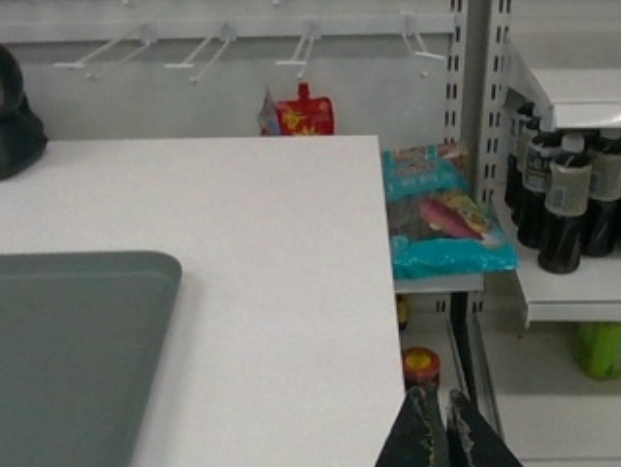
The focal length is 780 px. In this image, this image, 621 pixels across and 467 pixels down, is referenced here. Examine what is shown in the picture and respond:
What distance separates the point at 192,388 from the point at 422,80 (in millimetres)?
898

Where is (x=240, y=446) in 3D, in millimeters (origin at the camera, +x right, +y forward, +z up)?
(-40, 450, -123)

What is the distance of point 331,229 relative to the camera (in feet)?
2.200

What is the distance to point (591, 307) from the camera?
1.075 meters

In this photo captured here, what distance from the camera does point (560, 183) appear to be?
1.065m

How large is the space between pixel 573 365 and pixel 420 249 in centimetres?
47.7

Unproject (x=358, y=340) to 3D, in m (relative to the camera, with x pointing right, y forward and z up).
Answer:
(0.034, 0.533, -0.073)

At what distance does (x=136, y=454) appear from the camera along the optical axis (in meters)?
0.448

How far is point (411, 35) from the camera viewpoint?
4.052 ft

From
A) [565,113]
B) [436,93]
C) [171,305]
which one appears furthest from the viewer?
[436,93]

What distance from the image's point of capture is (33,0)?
1.220 m

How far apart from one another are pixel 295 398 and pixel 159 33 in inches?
35.08

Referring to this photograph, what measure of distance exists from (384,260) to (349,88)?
0.713 meters

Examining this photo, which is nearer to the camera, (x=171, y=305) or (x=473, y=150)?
(x=171, y=305)

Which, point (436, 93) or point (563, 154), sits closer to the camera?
point (563, 154)

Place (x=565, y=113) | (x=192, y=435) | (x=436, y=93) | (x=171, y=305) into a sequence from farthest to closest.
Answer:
(x=436, y=93) > (x=565, y=113) > (x=171, y=305) > (x=192, y=435)

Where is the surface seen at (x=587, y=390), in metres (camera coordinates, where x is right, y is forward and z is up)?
(0.466, 1.272, -0.264)

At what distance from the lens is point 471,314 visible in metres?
1.459

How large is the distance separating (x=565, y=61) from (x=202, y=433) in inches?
32.80

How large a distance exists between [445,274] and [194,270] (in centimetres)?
49.0

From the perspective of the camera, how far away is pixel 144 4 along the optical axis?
3.998ft

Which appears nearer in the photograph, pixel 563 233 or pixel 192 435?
pixel 192 435

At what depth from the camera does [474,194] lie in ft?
4.464
